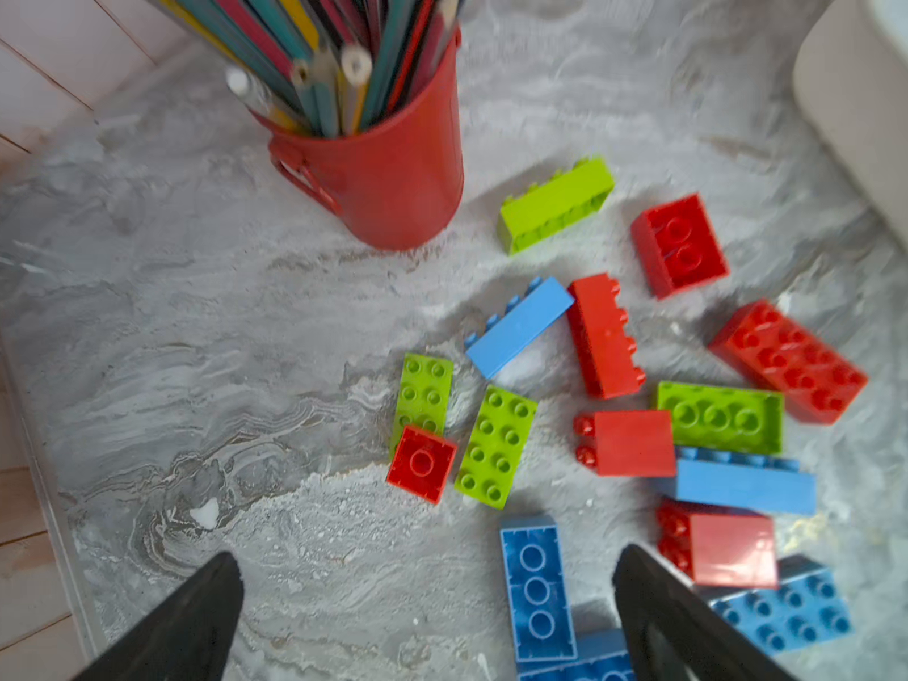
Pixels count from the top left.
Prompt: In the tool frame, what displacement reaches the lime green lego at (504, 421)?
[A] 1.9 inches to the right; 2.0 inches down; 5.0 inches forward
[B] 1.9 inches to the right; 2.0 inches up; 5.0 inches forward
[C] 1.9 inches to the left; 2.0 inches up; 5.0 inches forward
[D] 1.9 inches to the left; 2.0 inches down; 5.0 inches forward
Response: A

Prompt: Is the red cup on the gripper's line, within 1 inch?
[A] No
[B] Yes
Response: A

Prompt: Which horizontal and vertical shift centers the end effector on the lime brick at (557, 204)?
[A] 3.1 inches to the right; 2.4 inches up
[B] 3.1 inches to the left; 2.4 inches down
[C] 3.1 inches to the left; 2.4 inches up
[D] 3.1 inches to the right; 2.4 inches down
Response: A

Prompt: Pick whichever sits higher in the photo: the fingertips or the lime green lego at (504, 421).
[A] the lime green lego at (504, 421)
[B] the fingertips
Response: A

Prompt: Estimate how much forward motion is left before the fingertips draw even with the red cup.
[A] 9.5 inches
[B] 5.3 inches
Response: B

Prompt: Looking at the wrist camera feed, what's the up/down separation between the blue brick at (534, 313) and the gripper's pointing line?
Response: 0.4 inches up

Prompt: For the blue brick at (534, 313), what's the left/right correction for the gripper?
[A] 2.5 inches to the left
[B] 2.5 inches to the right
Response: B

